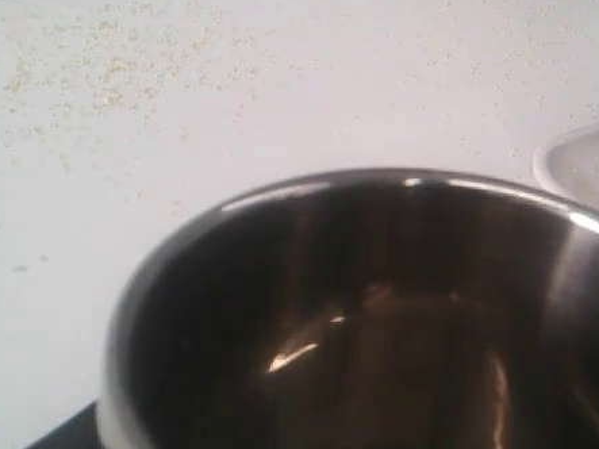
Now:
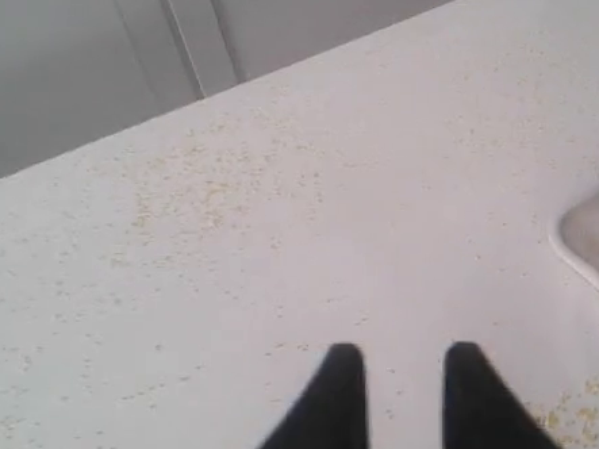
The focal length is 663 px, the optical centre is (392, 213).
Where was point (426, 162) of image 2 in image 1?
[391, 78]
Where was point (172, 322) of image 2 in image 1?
[25, 203]
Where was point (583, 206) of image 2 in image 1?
[577, 144]
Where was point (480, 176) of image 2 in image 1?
[454, 100]
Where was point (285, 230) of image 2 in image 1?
[203, 122]
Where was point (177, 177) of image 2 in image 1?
[76, 48]
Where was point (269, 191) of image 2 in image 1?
[191, 79]
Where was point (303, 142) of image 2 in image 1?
[243, 37]
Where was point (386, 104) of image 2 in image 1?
[350, 15]
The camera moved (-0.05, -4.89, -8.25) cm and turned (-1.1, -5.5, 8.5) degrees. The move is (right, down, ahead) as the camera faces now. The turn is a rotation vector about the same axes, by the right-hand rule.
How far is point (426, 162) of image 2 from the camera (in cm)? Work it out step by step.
In image 1: (391, 78)
Lens distortion: small
With the camera's turn undone = (391, 78) rotated by (1.1, 5.5, -8.5) degrees = (434, 61)
Shift in y = 61 − 162 = -101 px
Pixels from centre = 61 − 213 = -152 px
Depth = (focal length × move down − pixels from centre × move ahead) / shift = (663 × (-4.89) − (-152) × (-8.25)) / (-101) = (-3242.07 − 1254) / (-101) = -4496.07 / (-101) = 44.5 cm
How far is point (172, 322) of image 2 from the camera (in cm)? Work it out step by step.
In image 1: (25, 203)
Lens distortion: small
With the camera's turn undone = (25, 203) rotated by (1.1, 5.5, -8.5) degrees = (106, 238)
Shift in y = 238 − 322 = -84 px
Pixels from centre = 238 − 213 = 25 px
Depth = (focal length × move down − pixels from centre × move ahead) / shift = (663 × (-4.89) − 25 × (-8.25)) / (-84) = (-3242.07 − (-206.25)) / (-84) = -3035.82 / (-84) = 36.1 cm
